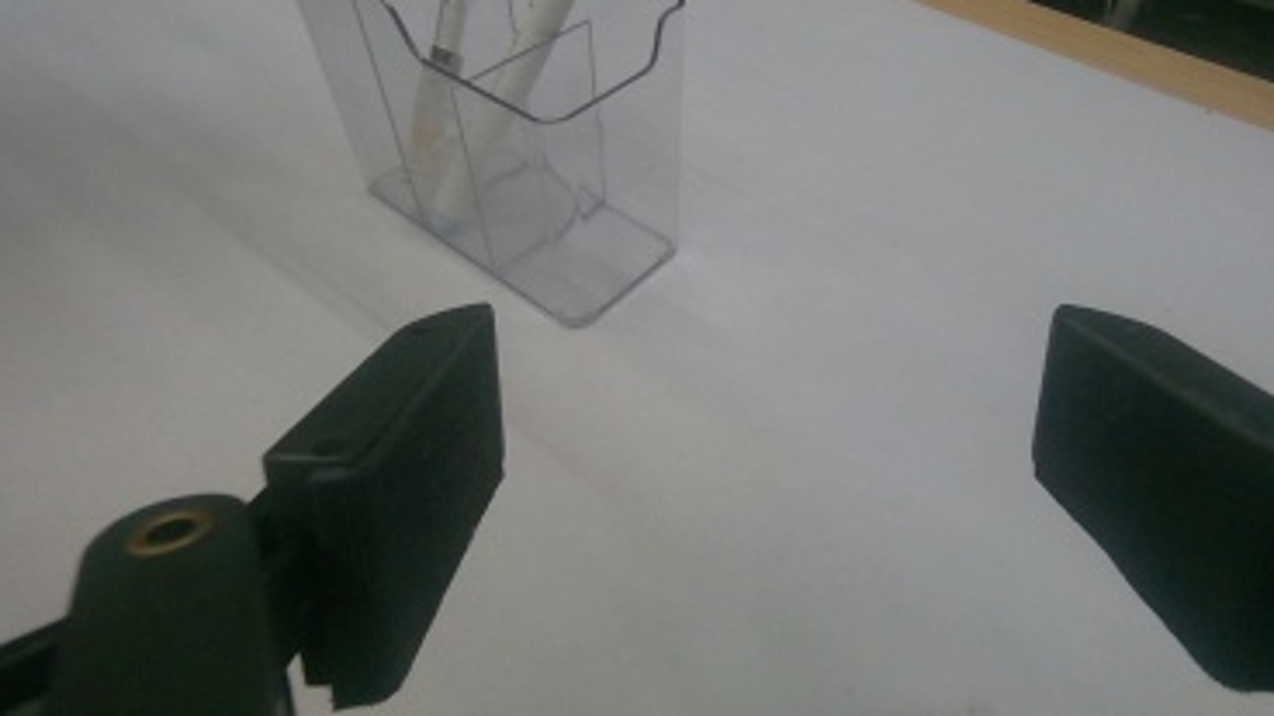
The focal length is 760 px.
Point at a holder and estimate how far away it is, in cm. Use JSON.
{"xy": [534, 174], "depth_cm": 21.9}
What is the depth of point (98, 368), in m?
0.25
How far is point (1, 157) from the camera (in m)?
0.32
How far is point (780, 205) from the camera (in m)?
0.32
